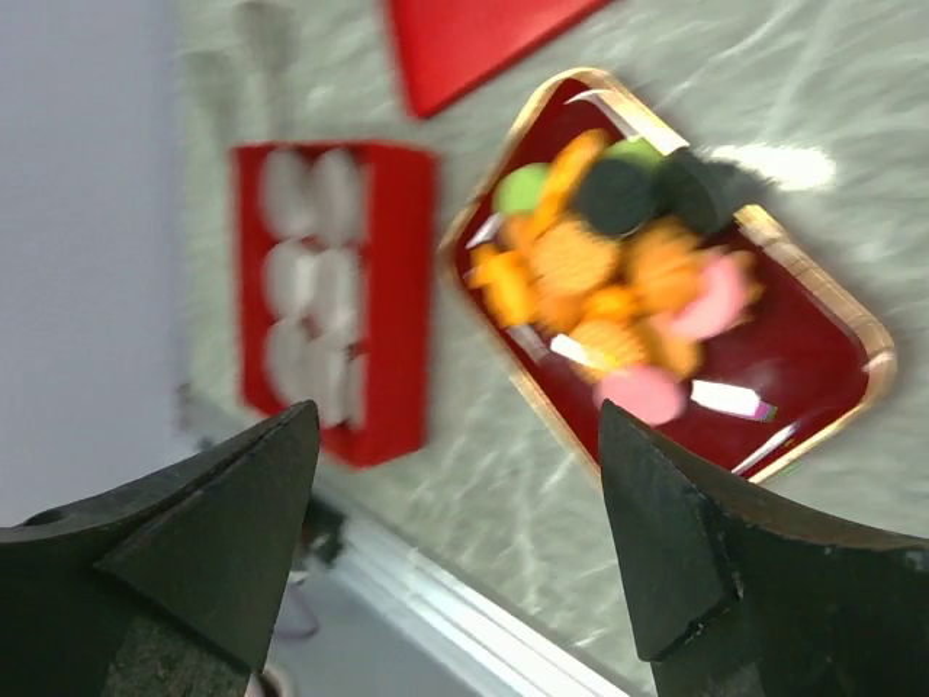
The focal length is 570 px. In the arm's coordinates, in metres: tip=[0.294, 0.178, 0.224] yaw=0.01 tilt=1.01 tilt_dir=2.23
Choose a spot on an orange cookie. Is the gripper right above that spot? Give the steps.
Orange cookie: pixel (572, 260)
Where the gripper would land: (742, 341)
Offset right in the image ≈ -0.081 m
Offset up in the image ≈ 0.042 m
Image right, in the arm's axes = (cos(yaw), sin(yaw)) = (cos(0.01), sin(0.01)) = (1.000, 0.010)
Image up, in the arm's axes = (-sin(yaw), cos(yaw)) = (-0.010, 1.000)
Move = offset right × image right + offset up × image up = -0.081 × (1.000, 0.010) + 0.042 × (-0.010, 1.000) = (-0.081, 0.041) m
New position = tip + move = (0.294, 0.178) + (-0.081, 0.041) = (0.213, 0.219) m
Distance to move = √((-0.081)² + 0.041²) = 0.091 m
Lined up (within 0.02 m)? 0.091 ≥ 0.02, so no
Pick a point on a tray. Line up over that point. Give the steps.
Tray: pixel (815, 355)
Where the gripper would land: (742, 341)
Offset right in the image ≈ 0.034 m
Offset up in the image ≈ -0.003 m
Image right, in the arm's axes = (cos(yaw), sin(yaw)) = (cos(0.01), sin(0.01)) = (1.000, 0.010)
Image up, in the arm's axes = (-sin(yaw), cos(yaw)) = (-0.010, 1.000)
Move = offset right × image right + offset up × image up = 0.034 × (1.000, 0.010) + (-0.003) × (-0.010, 1.000) = (0.034, -0.003) m
New position = tip + move = (0.294, 0.178) + (0.034, -0.003) = (0.328, 0.175) m
Distance to move = √(0.034² + (-0.003)²) = 0.034 m
Lined up to begin with (within 0.02 m)? 0.034 ≥ 0.02, so no
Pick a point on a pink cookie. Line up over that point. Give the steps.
Pink cookie: pixel (646, 391)
Where the gripper would land: (742, 341)
Offset right in the image ≈ -0.041 m
Offset up in the image ≈ -0.029 m
Image right, in the arm's axes = (cos(yaw), sin(yaw)) = (cos(0.01), sin(0.01)) = (1.000, 0.010)
Image up, in the arm's axes = (-sin(yaw), cos(yaw)) = (-0.010, 1.000)
Move = offset right × image right + offset up × image up = -0.041 × (1.000, 0.010) + (-0.029) × (-0.010, 1.000) = (-0.041, -0.029) m
New position = tip + move = (0.294, 0.178) + (-0.041, -0.029) = (0.253, 0.149) m
Distance to move = √((-0.041)² + (-0.029)²) = 0.050 m
Lined up to begin with (within 0.02 m)? 0.050 ≥ 0.02, so no
